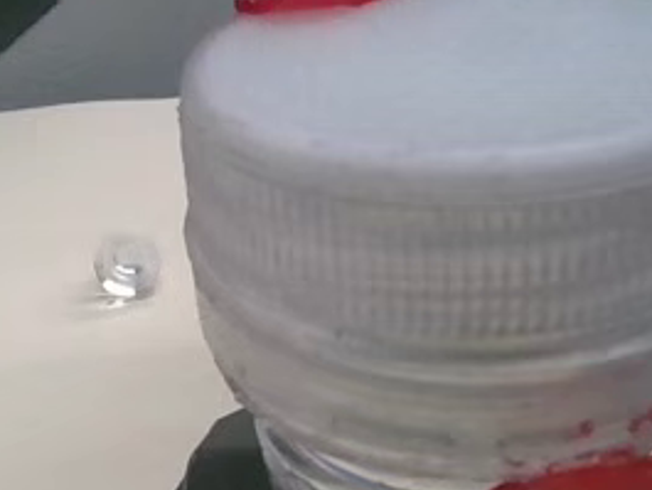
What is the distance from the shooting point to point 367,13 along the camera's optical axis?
0.216ft

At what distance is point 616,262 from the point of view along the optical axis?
5.0cm

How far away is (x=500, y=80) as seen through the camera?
5.6cm

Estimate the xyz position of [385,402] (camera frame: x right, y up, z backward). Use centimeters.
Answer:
(0.3, -0.9, -5.2)

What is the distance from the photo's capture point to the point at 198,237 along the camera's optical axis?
2.31 inches

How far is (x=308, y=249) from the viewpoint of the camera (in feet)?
0.169

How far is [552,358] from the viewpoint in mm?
50

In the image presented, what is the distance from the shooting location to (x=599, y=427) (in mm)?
52

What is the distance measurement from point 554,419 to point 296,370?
14 millimetres

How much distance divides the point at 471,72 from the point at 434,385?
1.9 cm

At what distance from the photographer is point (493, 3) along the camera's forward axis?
0.215 ft

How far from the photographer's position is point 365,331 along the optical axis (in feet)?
0.168

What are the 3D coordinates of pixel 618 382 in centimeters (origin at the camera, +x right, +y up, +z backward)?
(1.6, -0.7, -5.2)

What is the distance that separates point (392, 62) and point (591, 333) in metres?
0.020

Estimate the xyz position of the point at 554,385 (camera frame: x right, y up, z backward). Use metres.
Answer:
(0.012, -0.007, -0.051)
